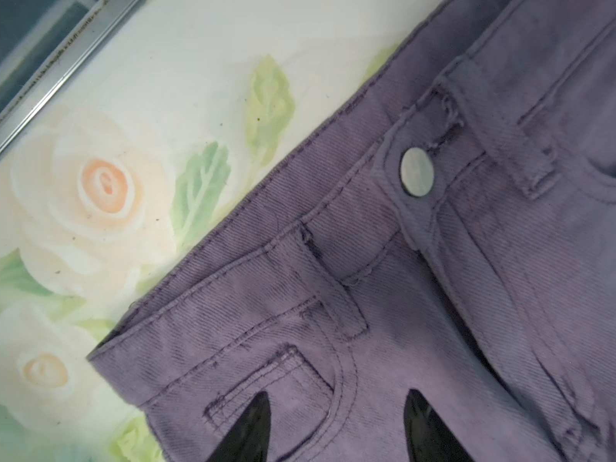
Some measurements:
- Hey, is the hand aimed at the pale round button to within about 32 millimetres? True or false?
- False.
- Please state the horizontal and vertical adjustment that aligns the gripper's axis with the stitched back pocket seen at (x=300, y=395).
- 18 millimetres left, then 36 millimetres down.
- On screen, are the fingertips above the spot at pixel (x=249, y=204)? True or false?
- False.
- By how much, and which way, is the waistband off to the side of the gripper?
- 56 millimetres right.
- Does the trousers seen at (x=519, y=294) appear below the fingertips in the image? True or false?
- False.
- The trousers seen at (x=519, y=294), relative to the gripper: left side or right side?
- Right.
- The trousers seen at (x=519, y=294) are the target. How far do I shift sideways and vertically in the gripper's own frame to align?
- 80 millimetres right, then 21 millimetres up.
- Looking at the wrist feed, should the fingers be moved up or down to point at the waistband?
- Up.
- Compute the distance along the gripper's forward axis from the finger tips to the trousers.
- ~29 millimetres.
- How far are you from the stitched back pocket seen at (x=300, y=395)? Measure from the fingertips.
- ~48 millimetres.
